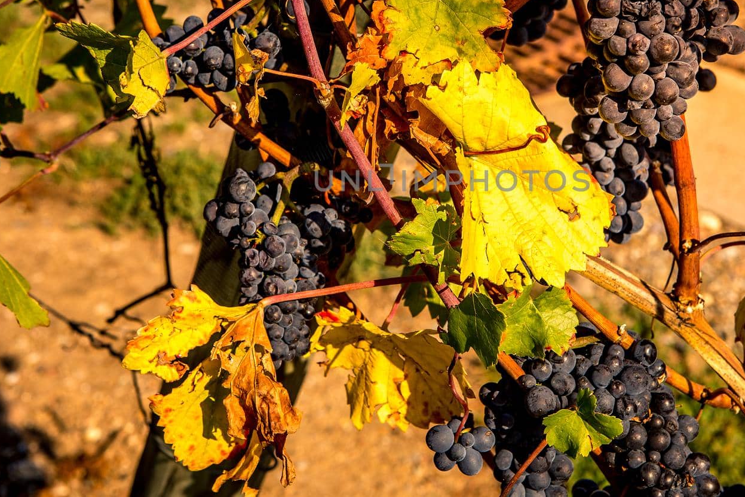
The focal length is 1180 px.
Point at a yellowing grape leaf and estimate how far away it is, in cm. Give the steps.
Position in the image: (516, 182)
Edges: (459, 64), (562, 284)
Span in pixels = √((562 − 459)² + (284 − 64)²) = 243 px
Actual span ≈ 11.0 cm
Depth = focal length × actual span ÷ span in pixels = 1180 × 11.0 ÷ 243 = 53.4 cm
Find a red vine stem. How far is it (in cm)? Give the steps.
Position in the image: (686, 224)
Edges: (684, 115), (688, 307)
Span in pixels = √((688 − 684)² + (307 − 115)²) = 192 px
Actual span ≈ 9.8 cm
Depth = focal length × actual span ÷ span in pixels = 1180 × 9.8 ÷ 192 = 60.2 cm
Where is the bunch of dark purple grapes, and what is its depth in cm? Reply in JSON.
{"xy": [647, 21], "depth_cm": 52.4}
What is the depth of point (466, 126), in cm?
52.5
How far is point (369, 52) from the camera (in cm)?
51.8
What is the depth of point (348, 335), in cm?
59.5
